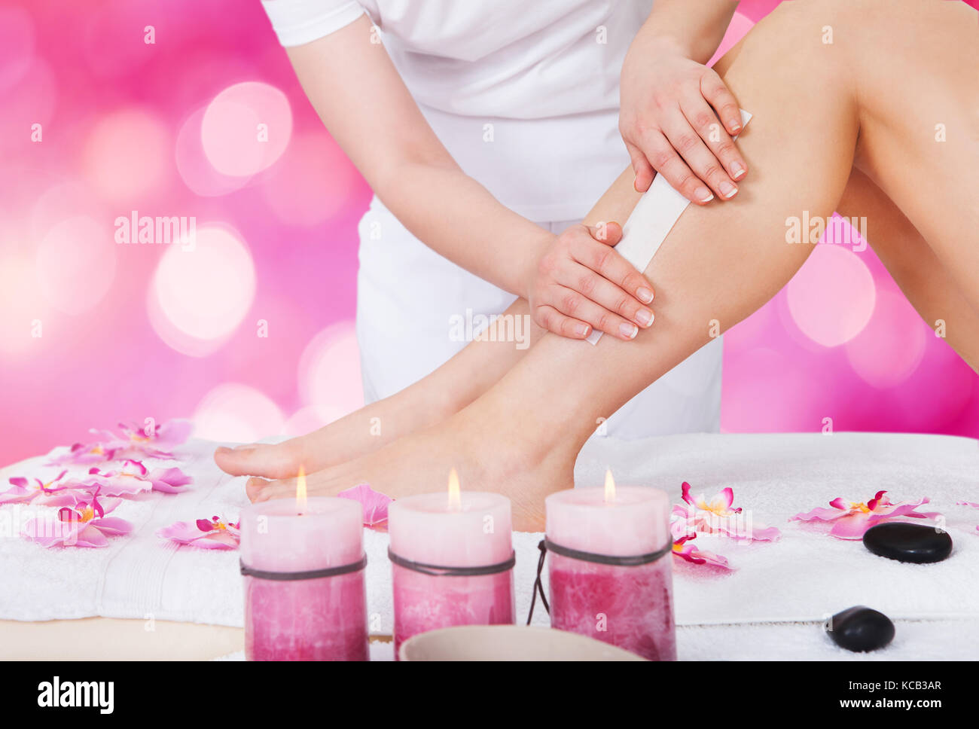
true width of the pink candle at (620,582) ... 2.6 in
the white wax strip span ... 8.0 in
the white ceramic bowl longest dimension ... 4.9 in
longest extent of the black massage stone at (907,542) ... 2.3 in
distance the black massage stone at (907,542) to the white ceramic bowl at (508,645) ... 13.7 in
the white wax strip distance to camera ... 40.4 in
